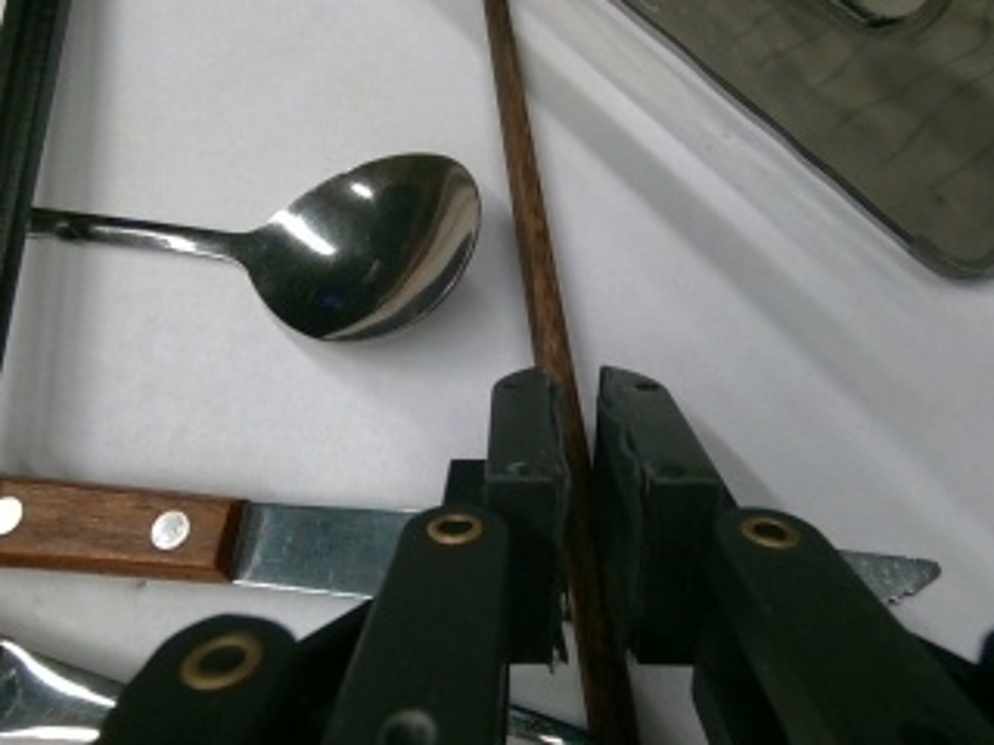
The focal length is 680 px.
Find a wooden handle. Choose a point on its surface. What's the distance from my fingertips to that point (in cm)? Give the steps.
Where the fingertips would meet: at (559, 412), depth ≈ 11.2 cm
Wooden handle: at (63, 526), depth ≈ 10.4 cm
Ahead = object depth - fingertip depth = 10.4 - 11.2 = -0.8 cm
Right of the fingertips ≈ -7.7 cm
Down from the fingertips ≈ 1.7 cm
Total distance = sqrt(ahead^2 + right^2 + down^2) = sqrt((-0.8)^2 + (-7.7)^2 + 1.7^2) = 7.9 cm
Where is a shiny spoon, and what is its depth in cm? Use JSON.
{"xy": [352, 259], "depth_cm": 11.3}
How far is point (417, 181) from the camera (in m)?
0.113
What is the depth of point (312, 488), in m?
0.113
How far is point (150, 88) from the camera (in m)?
0.149
